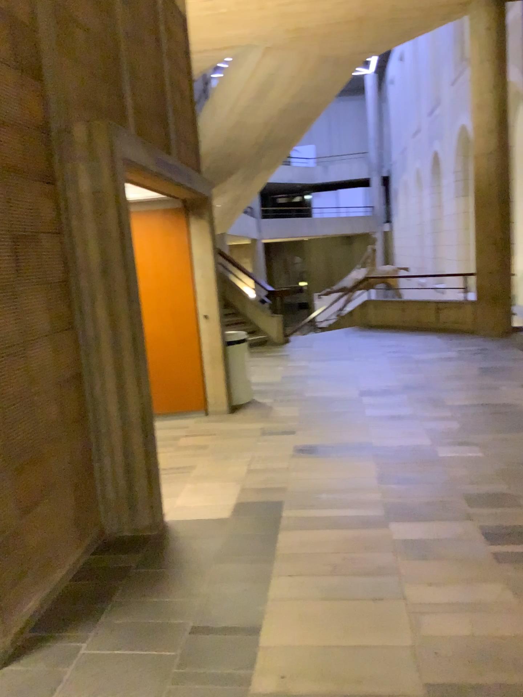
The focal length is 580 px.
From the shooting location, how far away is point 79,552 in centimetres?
298

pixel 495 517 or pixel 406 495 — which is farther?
pixel 406 495

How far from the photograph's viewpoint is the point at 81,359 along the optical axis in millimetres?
3174

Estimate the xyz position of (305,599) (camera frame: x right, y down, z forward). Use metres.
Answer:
(0.20, 1.13, 2.53)

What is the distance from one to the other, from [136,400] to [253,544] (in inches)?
39.4

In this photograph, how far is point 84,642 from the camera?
2.37m

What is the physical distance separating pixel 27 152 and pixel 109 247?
0.62 m

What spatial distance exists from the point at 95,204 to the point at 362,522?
7.40ft

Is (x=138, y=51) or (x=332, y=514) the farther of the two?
(x=138, y=51)

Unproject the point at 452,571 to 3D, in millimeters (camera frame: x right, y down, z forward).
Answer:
(877, 1056, 2654)

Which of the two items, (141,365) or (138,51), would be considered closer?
(141,365)

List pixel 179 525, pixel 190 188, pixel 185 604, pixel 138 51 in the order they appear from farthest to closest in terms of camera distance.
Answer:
pixel 190 188
pixel 138 51
pixel 179 525
pixel 185 604

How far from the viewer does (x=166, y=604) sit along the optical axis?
2580mm

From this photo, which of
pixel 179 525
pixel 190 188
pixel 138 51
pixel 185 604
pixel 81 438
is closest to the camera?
pixel 185 604

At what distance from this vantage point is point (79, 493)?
3.05 meters

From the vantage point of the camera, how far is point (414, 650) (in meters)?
2.17

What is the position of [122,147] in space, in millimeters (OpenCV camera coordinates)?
(-757, -1065, 3189)

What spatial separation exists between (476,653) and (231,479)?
214cm

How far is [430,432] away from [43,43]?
367 cm

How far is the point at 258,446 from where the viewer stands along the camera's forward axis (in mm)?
4637

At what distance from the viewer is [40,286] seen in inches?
109

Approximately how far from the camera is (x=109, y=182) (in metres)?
3.10

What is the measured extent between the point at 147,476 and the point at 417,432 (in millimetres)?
2279
